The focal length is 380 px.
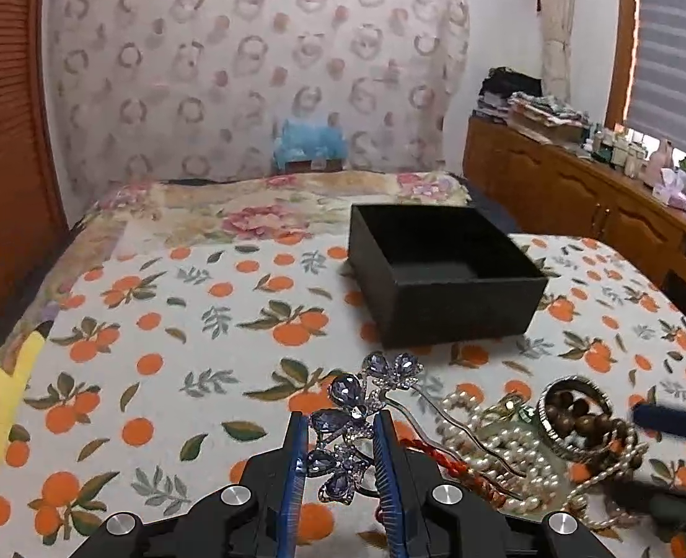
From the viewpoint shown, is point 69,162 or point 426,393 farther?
point 69,162

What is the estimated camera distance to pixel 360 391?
133 mm

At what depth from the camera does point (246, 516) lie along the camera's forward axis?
0.069 metres

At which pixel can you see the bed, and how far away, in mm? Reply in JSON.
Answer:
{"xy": [194, 340], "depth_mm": 262}

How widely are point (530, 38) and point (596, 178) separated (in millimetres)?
1271

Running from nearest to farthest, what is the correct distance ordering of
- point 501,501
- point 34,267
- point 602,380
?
point 501,501, point 602,380, point 34,267

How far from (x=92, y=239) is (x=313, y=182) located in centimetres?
80.3

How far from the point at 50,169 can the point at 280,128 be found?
1.303m

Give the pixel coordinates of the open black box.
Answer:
(444, 278)

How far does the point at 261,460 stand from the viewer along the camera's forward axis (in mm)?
91

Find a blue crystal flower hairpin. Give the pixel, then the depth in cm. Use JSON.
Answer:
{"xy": [355, 420], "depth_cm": 12.6}

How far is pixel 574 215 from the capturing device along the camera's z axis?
4.820 ft

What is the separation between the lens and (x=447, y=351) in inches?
10.61

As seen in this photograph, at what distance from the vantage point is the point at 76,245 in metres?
0.881

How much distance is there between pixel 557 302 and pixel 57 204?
1.351 metres

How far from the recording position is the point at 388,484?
8.0 centimetres

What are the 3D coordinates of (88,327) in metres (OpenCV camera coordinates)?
(-0.211, 0.034, 0.264)

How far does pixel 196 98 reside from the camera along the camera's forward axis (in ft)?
5.780

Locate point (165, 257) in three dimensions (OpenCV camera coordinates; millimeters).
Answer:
(-178, -25, 353)

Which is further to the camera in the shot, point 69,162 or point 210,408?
point 69,162
